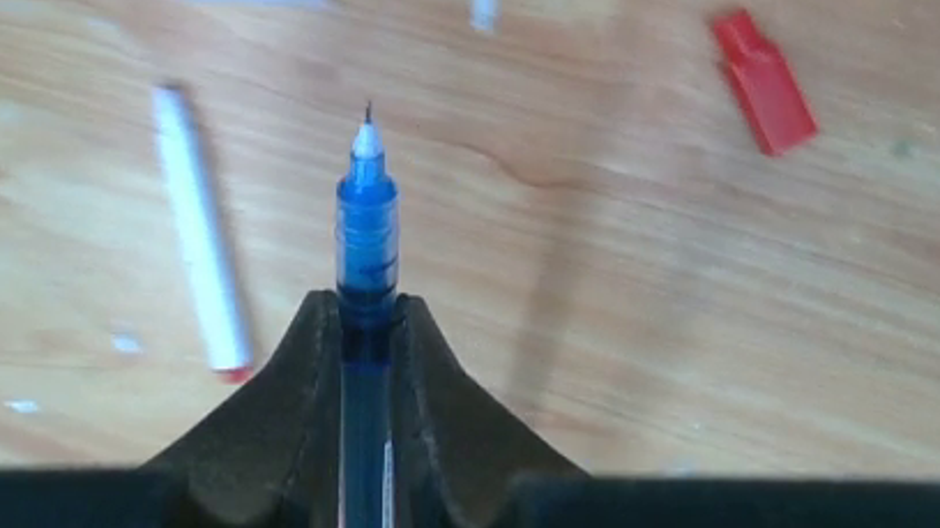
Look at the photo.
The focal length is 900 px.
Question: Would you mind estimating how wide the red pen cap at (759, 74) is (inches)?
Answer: 0.5 inches.

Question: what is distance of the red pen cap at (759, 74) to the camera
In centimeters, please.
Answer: 20.3 centimeters.

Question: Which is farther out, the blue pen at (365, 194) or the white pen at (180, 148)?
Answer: The white pen.

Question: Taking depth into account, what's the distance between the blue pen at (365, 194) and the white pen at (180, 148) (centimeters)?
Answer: 11.7 centimeters.

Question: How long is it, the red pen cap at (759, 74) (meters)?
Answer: 0.033 meters.

